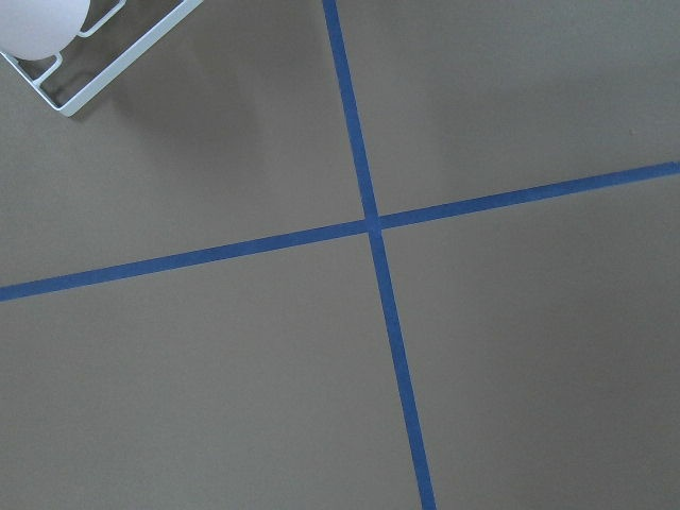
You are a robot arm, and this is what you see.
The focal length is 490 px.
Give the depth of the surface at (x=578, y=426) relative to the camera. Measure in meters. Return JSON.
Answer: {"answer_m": 0.357}
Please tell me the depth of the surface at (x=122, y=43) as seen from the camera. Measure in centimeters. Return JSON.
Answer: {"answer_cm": 36.0}
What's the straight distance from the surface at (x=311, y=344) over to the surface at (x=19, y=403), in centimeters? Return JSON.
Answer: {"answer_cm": 21.0}
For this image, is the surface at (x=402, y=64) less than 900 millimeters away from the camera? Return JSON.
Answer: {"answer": true}
